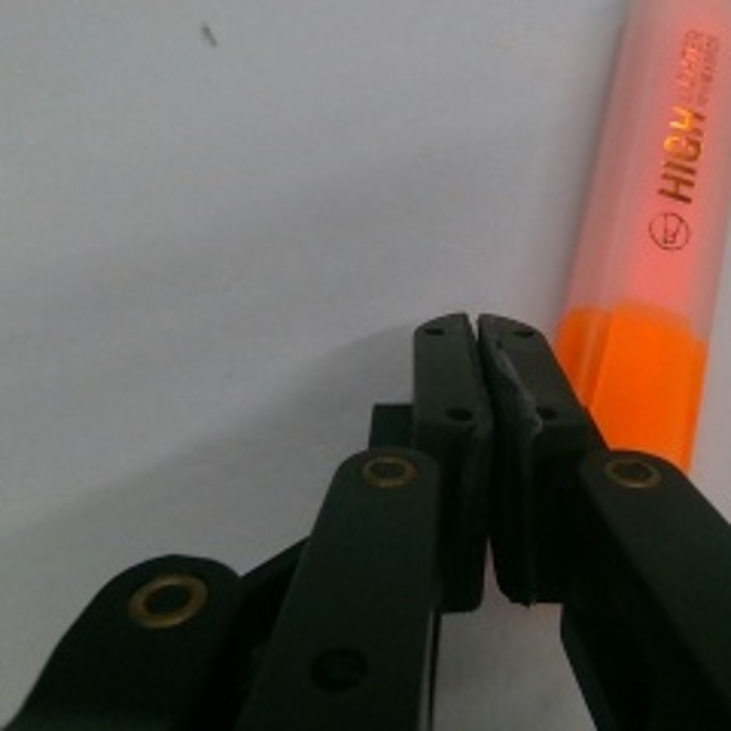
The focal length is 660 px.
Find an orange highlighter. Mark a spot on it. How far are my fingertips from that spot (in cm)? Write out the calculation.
Where the fingertips would meet: at (485, 409), depth ≈ 11.4 cm
Orange highlighter: at (647, 266), depth ≈ 11.1 cm
Forward = object depth - fingertip depth = 11.1 - 11.4 = -0.3 cm
Right of the fingertips ≈ 2.7 cm
Down from the fingertips ≈ -2.4 cm
Distance = √(forward² + right² + down²) = √((-0.3)² + 2.7² + (-2.4)²) = 3.6 cm
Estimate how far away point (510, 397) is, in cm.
8.2
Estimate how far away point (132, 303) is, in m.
0.11
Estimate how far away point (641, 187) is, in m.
0.12
